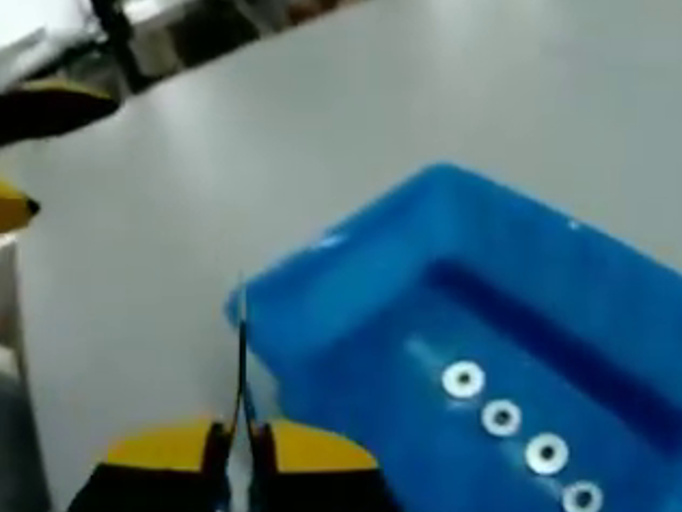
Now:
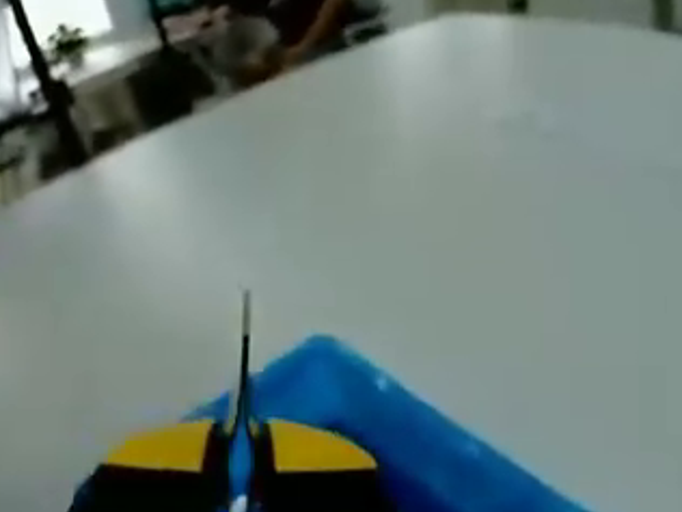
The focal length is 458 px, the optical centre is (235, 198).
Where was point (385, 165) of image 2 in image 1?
[447, 80]
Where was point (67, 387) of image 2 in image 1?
[167, 268]
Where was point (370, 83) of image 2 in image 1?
[418, 19]
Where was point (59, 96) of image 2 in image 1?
[119, 29]
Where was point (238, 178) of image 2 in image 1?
[310, 93]
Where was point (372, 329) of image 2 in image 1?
hidden
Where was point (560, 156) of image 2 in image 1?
[604, 78]
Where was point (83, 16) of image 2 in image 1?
out of view
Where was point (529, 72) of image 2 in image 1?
[572, 11]
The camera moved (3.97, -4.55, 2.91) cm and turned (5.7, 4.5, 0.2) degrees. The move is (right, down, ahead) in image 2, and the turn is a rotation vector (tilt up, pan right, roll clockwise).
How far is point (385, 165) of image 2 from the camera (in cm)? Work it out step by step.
In image 1: (447, 80)
Lens distortion: too large to triangulate
Estimated depth: about 40.8 cm
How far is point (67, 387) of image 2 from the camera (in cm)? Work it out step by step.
In image 1: (167, 268)
Lens distortion: too large to triangulate
Estimated depth: about 26.6 cm
